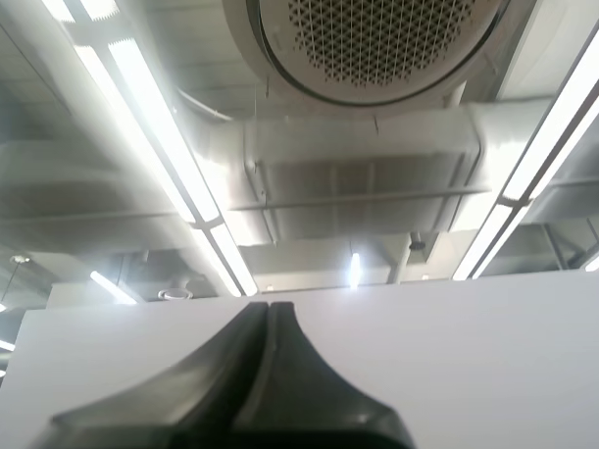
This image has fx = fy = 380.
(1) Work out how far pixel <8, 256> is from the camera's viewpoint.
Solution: Somewhere near 2.63m.
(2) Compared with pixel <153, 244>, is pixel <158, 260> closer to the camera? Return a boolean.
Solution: False
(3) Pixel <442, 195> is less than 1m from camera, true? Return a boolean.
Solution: False
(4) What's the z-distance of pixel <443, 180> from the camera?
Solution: I'd estimate 2.06m.
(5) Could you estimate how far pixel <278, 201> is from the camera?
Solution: The camera is 2.17m from pixel <278, 201>.
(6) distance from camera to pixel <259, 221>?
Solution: Somewhere near 2.26m.
